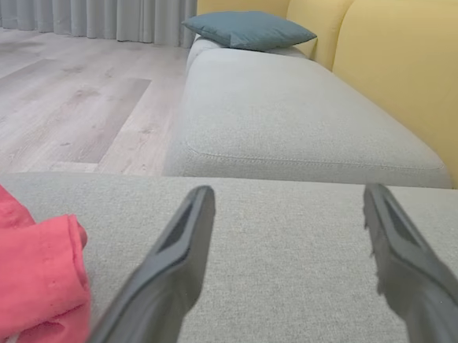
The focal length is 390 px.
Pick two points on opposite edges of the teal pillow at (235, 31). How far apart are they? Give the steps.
True span ≈ 55.6 cm
Endpoints: (192, 31), (309, 31)
Span in the image = 309 - 192 = 117 px
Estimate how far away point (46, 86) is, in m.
1.908
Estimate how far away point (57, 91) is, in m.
1.864
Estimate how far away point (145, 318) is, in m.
0.066
